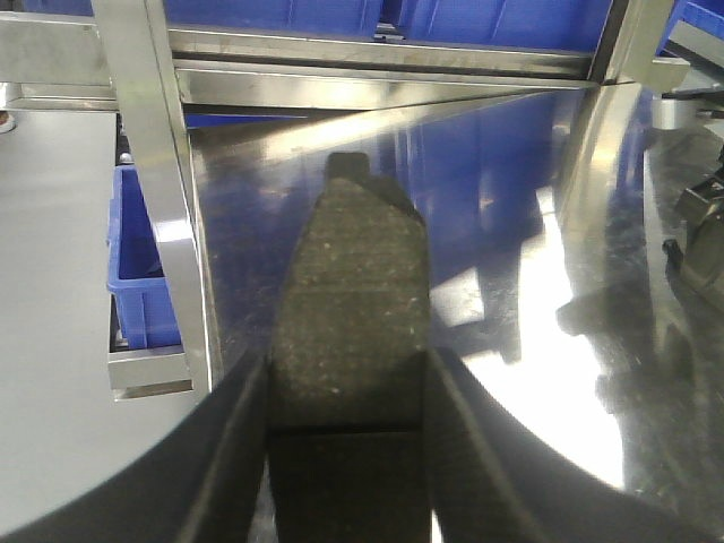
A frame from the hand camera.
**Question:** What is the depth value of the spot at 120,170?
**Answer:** Maybe 109.6 centimeters.

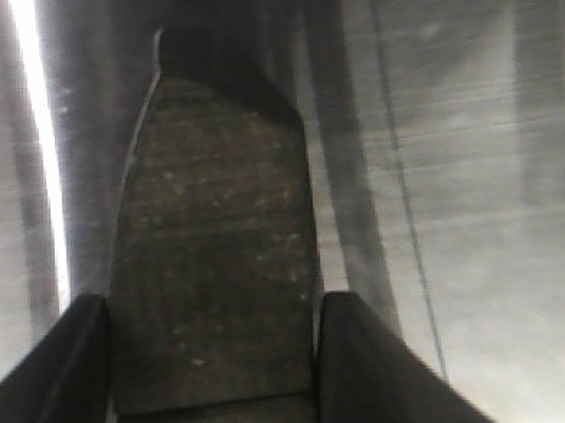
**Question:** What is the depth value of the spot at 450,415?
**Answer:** Maybe 8.5 centimeters.

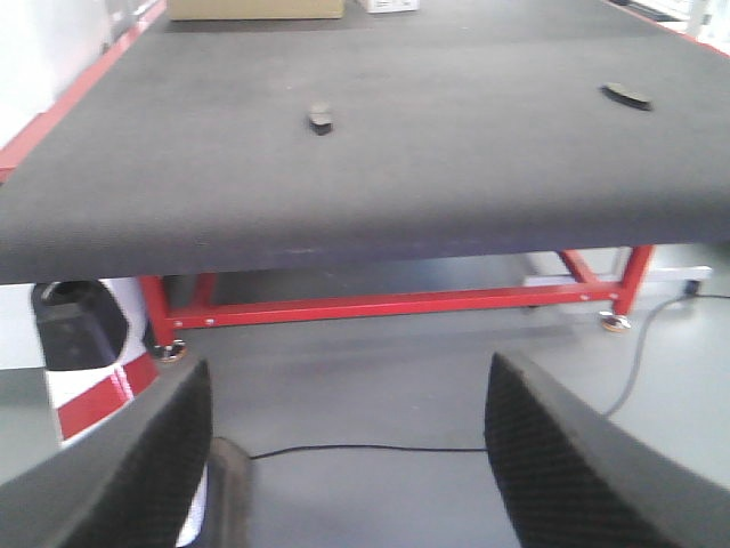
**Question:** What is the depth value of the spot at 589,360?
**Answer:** Maybe 159.6 centimeters.

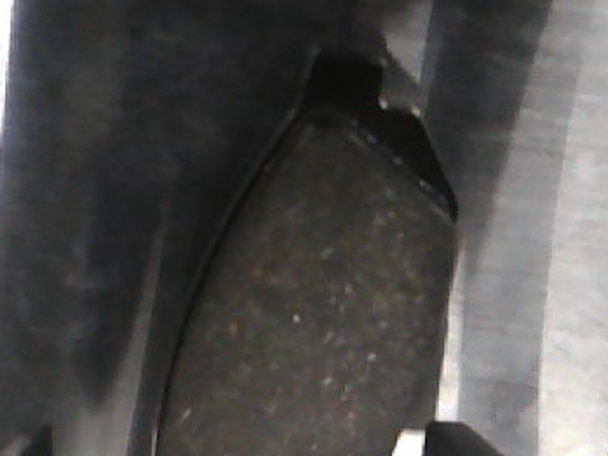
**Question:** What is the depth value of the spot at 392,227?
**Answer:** Maybe 12.1 centimeters.

